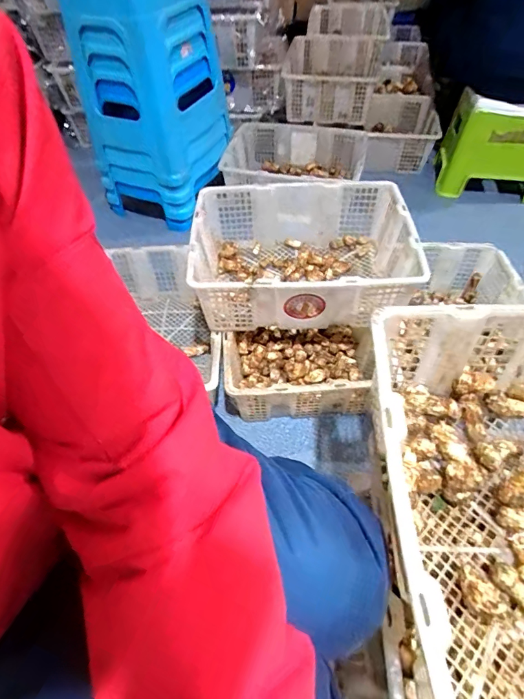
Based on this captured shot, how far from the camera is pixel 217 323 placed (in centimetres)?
91.0

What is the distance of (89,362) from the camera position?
210 mm

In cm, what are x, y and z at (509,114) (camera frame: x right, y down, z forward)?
(74.7, -71.0, 124.4)

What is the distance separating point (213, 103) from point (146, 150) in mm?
303

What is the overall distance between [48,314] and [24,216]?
0.045 m

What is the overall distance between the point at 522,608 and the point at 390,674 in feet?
0.548

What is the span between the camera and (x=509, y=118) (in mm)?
1257

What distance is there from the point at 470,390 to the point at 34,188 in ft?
1.791

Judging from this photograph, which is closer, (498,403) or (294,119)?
(498,403)

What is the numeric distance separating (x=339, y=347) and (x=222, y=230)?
433 mm

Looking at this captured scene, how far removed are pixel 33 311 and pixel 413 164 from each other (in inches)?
69.77

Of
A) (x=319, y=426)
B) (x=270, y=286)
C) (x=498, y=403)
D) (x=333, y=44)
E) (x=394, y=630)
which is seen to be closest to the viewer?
(x=394, y=630)

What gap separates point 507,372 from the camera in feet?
1.843

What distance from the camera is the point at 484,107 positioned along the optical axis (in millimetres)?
1234

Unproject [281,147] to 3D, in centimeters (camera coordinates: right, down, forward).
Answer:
(7.9, -80.3, 164.0)

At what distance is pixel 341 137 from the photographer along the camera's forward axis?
1467mm

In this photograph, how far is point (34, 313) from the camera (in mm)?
192

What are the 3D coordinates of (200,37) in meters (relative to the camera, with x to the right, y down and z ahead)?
(-0.183, -0.926, 1.221)

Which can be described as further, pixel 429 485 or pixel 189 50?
pixel 189 50

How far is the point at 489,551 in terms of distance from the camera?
48.6cm

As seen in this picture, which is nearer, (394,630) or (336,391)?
(394,630)

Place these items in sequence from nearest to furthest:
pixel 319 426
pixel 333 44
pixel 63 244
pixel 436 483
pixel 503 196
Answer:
pixel 63 244, pixel 436 483, pixel 319 426, pixel 503 196, pixel 333 44

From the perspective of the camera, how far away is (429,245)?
1.125 meters
